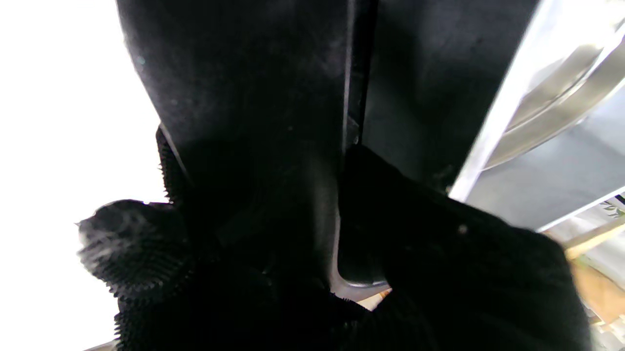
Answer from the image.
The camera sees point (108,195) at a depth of 239 mm.
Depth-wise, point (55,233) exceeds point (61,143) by 57 mm.
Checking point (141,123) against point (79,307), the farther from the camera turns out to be point (79,307).
